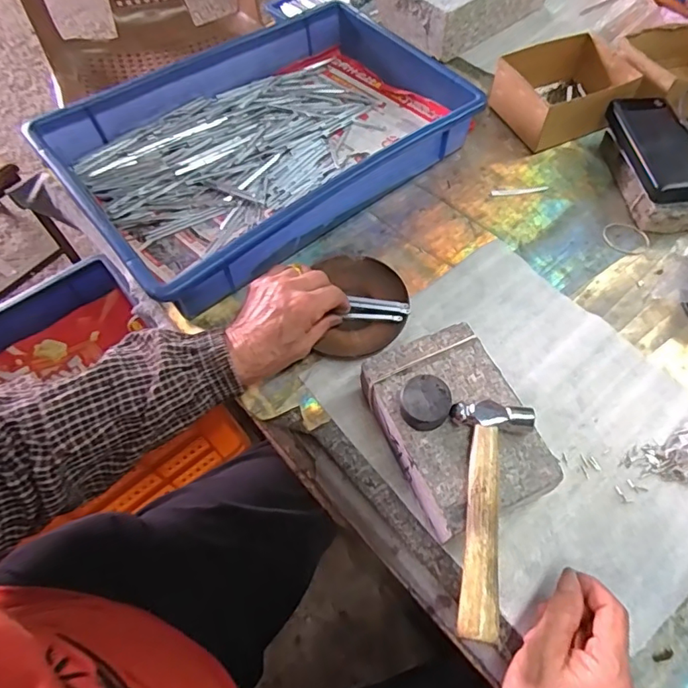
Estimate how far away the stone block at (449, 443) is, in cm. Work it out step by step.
Opposite edges: (417, 339), (504, 513)
Physical size: about 16.2 cm
Apparent size = sqrt((504 - 417)^2 + (513 - 339)^2) = 195 px
Focal length: about 510 px
Depth = focal length * physical size / apparent size = 510 * 16.2 / 195 = 42.4 cm
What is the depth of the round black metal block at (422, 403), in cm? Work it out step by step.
Opposite edges: (426, 374), (426, 432)
Physical size: about 4.5 cm
Apparent size = 432 - 374 = 58 px
Depth = focal length * physical size / apparent size = 510 * 4.5 / 58 = 39.6 cm
